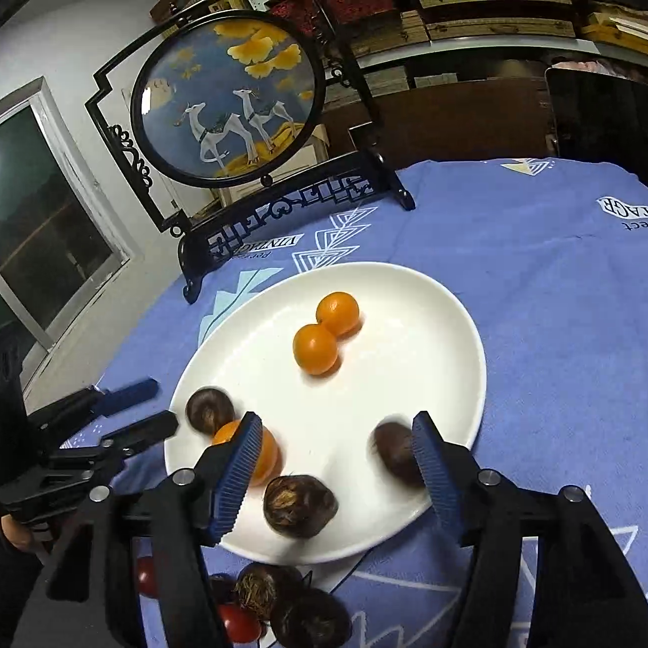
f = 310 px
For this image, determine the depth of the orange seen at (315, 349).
8.9 inches
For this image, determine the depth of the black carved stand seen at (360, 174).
17.5 inches
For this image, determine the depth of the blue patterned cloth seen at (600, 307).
7.3 inches
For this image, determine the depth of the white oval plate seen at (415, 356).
8.7 inches
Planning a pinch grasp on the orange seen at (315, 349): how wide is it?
1.3 inches
